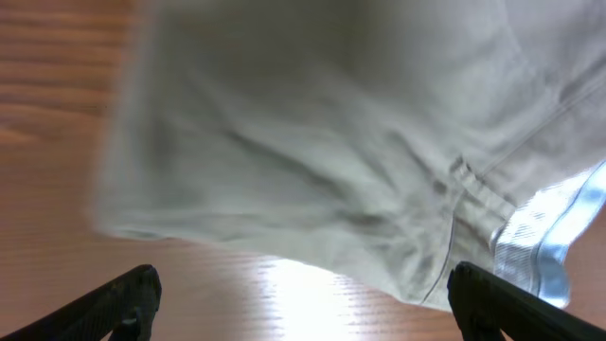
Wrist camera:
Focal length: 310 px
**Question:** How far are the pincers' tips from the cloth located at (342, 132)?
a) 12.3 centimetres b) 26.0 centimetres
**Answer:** a

